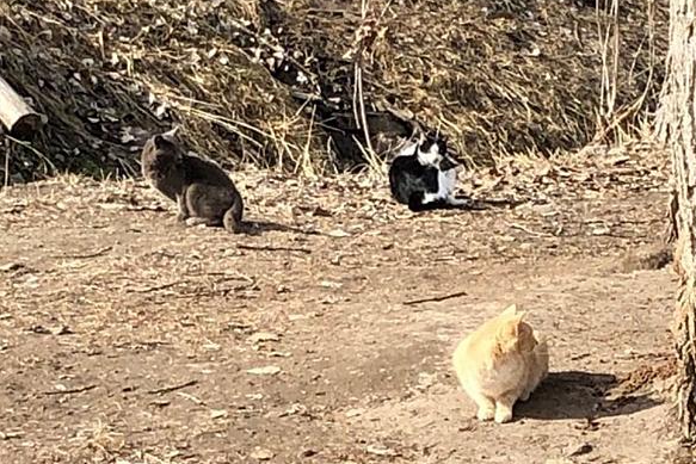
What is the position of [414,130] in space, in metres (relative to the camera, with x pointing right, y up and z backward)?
(0.49, 0.74, -11.18)

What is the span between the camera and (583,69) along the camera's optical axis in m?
12.6

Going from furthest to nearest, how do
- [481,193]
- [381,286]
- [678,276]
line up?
1. [481,193]
2. [381,286]
3. [678,276]

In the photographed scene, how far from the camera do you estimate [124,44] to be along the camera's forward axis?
11373mm

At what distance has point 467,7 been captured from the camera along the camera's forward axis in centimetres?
1306

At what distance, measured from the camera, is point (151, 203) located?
343 inches

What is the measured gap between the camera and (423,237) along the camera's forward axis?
799 cm

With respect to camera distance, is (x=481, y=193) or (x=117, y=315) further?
(x=481, y=193)

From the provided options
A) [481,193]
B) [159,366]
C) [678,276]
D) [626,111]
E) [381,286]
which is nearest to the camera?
[678,276]

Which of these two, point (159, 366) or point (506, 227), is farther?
point (506, 227)

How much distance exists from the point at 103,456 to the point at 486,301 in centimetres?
215

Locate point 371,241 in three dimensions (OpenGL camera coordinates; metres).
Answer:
(0.12, -0.05, -7.93)

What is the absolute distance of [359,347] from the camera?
599 centimetres

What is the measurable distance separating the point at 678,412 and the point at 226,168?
5.79m

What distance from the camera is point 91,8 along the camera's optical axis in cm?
1163

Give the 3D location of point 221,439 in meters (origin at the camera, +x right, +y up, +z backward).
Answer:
(-0.42, -0.70, -5.17)

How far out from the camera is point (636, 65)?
12.8 metres

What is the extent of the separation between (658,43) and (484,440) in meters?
8.82

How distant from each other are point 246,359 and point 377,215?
2.67m

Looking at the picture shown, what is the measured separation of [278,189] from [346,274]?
195 centimetres

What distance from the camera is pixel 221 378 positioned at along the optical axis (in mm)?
5749

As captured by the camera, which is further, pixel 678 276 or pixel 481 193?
pixel 481 193

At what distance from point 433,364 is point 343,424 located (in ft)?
1.84
